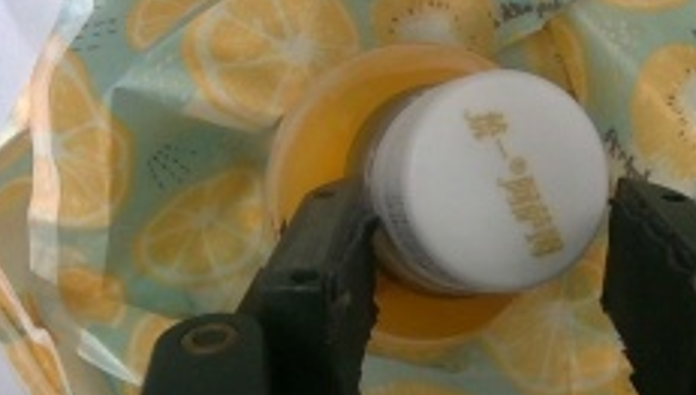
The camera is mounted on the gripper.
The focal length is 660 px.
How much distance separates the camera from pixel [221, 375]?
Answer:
It's about 6.6 cm away.
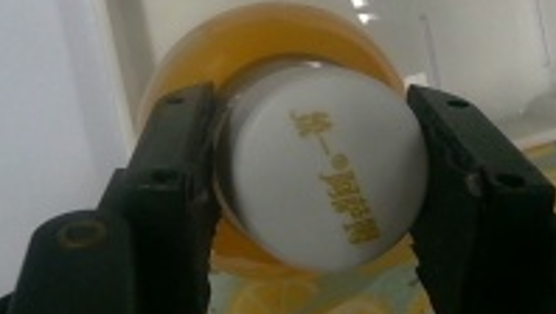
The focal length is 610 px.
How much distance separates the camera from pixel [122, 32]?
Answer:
It's about 24.1 cm away.
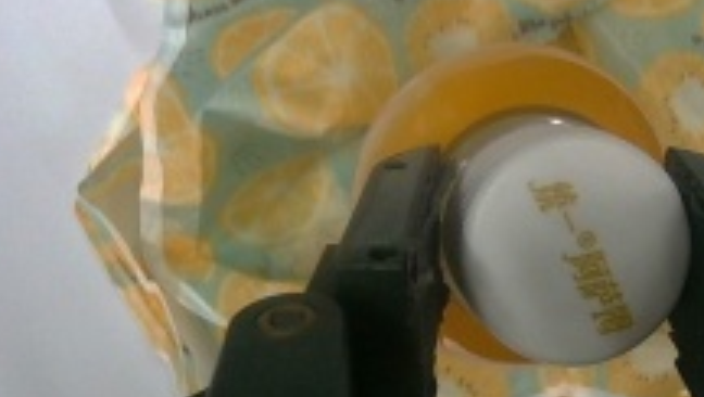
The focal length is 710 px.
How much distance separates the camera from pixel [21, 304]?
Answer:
It's about 31.7 cm away.
